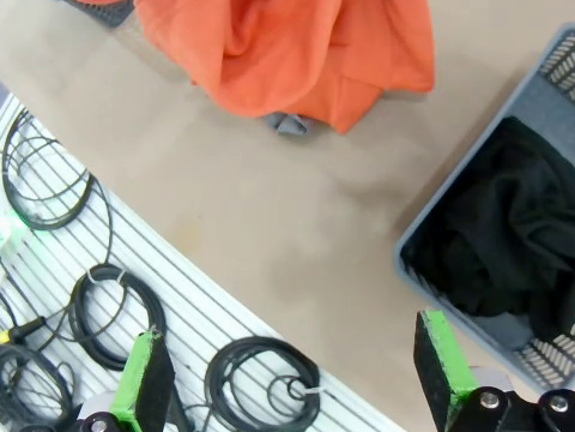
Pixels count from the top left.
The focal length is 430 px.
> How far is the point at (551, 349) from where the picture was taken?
The point at (551, 349) is at a depth of 38.7 centimetres.
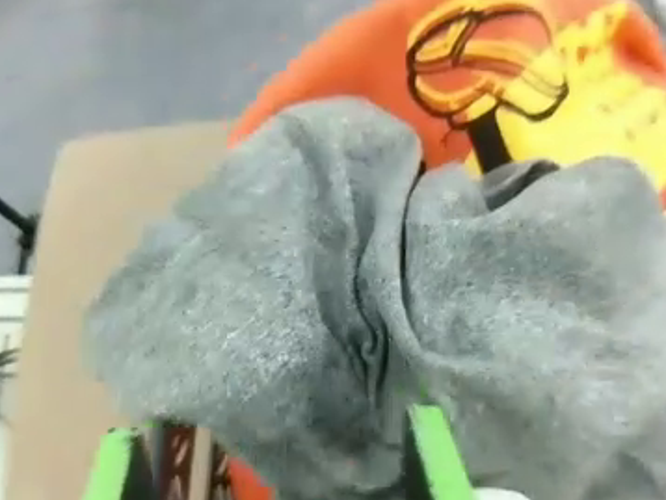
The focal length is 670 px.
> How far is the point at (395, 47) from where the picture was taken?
The point at (395, 47) is at a depth of 23.8 centimetres.
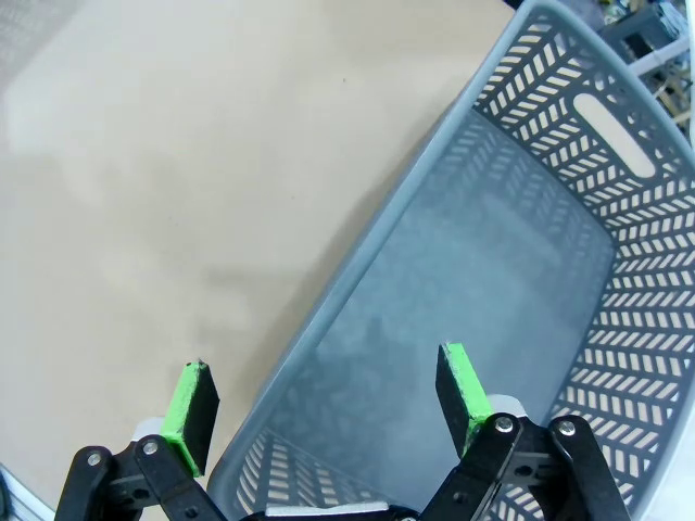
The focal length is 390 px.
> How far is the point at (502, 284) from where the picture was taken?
The point at (502, 284) is at a depth of 27.2 centimetres.
